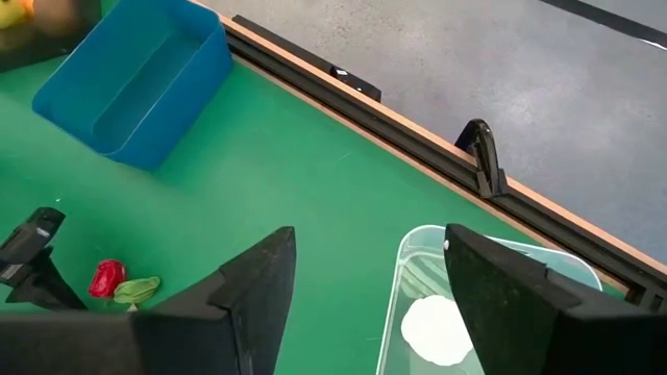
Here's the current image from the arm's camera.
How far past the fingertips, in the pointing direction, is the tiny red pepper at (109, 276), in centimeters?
17.4 centimeters forward.
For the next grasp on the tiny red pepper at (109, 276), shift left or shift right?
Easy: left.
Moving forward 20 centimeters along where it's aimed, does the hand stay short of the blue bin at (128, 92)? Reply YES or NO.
YES
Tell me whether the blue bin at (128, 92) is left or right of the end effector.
I'd say left.
